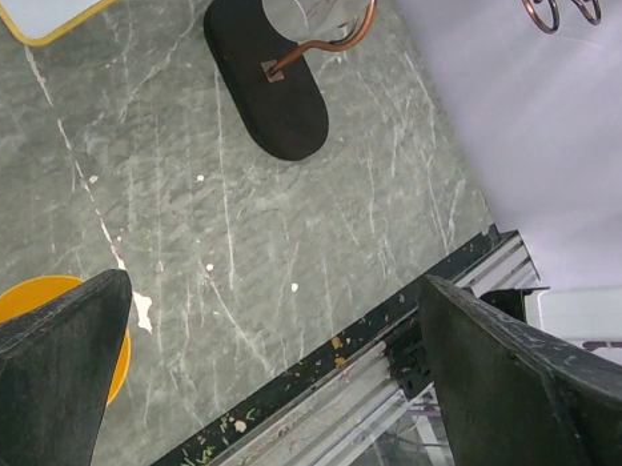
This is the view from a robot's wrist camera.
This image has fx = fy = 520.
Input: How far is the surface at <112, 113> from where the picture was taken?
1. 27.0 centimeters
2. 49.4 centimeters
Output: 2
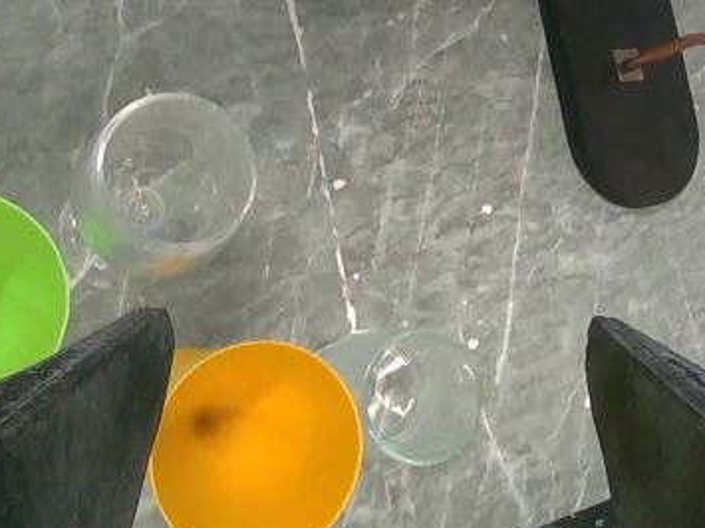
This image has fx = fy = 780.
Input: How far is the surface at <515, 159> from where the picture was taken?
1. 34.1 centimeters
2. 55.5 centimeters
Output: 2
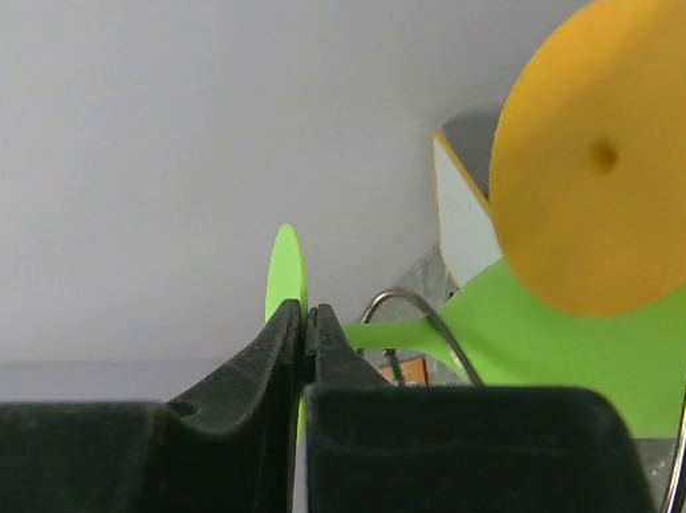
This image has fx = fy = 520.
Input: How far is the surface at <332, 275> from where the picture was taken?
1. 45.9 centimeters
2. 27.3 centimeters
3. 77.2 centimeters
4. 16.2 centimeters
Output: 3
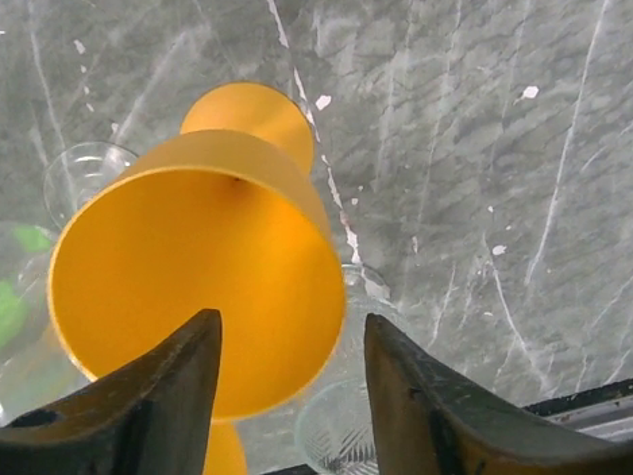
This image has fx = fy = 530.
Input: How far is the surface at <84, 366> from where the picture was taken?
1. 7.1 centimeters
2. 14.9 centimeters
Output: 2
